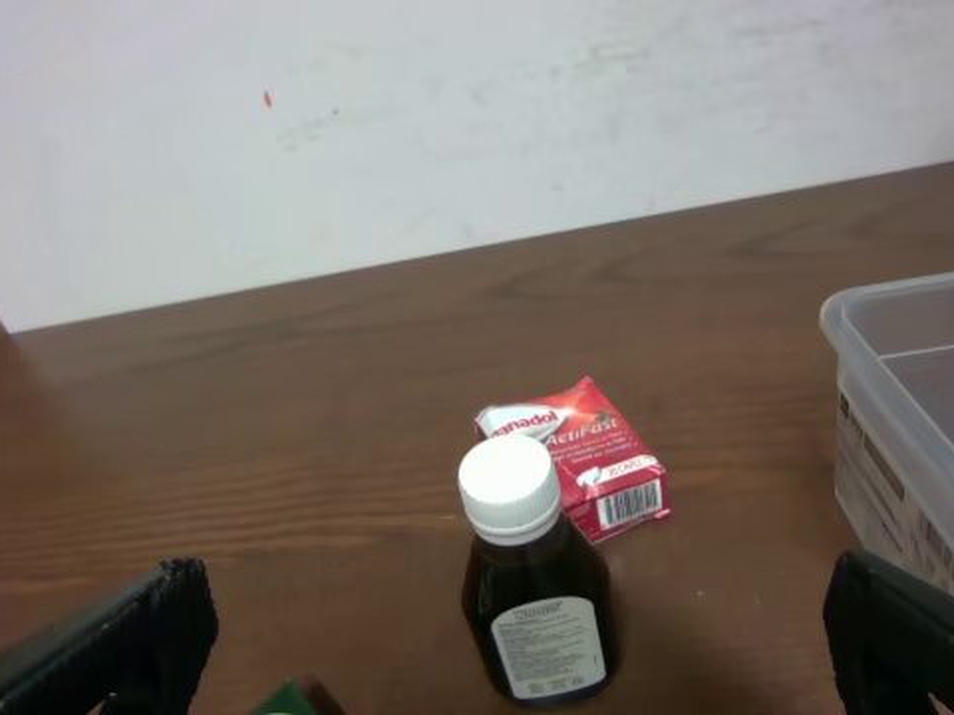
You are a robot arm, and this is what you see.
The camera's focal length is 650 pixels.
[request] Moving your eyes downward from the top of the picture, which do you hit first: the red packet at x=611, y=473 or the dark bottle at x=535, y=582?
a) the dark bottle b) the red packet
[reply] b
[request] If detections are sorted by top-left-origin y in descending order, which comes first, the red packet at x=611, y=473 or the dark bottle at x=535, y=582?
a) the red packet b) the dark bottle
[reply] b
